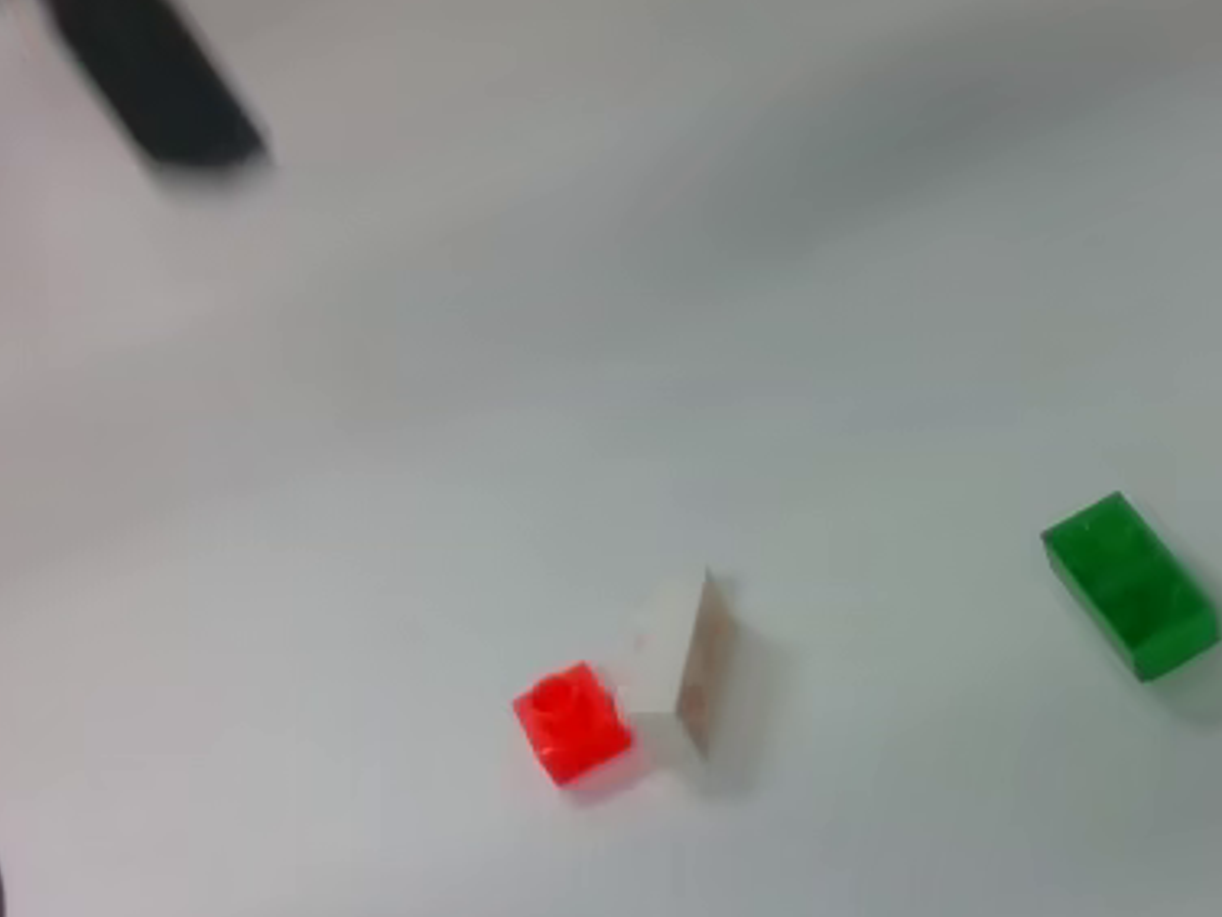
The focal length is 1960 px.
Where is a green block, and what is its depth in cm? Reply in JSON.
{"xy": [1132, 586], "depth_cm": 32.2}
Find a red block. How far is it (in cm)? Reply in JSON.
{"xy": [570, 717], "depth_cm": 34.2}
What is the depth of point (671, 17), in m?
0.478
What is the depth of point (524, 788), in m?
0.348
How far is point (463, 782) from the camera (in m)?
0.353
